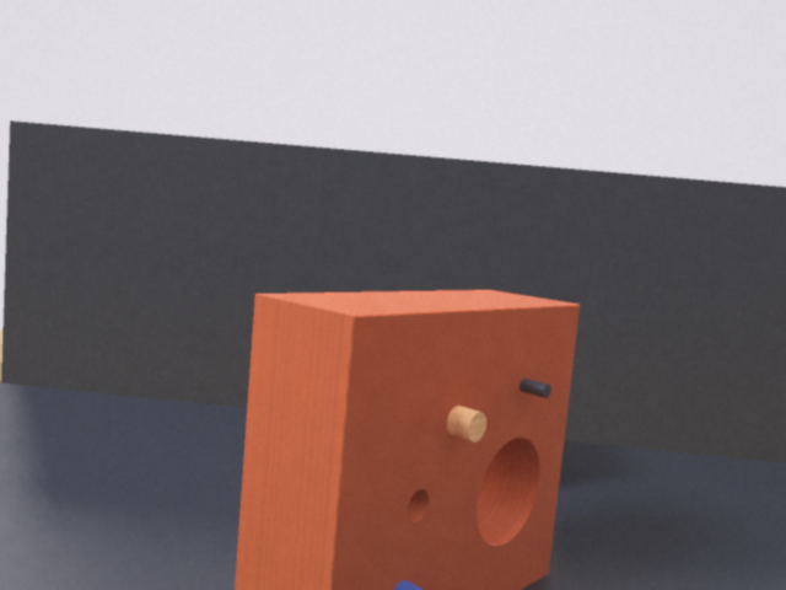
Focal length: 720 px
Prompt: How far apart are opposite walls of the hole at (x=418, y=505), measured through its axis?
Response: 1.3 centimeters

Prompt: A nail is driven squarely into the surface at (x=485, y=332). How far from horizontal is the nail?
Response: 0°

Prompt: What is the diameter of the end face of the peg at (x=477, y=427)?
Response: 1.2 centimeters

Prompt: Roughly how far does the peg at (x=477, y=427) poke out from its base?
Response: 1.1 centimeters

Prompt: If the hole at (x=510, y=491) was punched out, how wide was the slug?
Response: 5.2 centimeters

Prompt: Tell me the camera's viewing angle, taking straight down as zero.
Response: 84°

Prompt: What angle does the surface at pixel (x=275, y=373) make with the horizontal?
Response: 90°

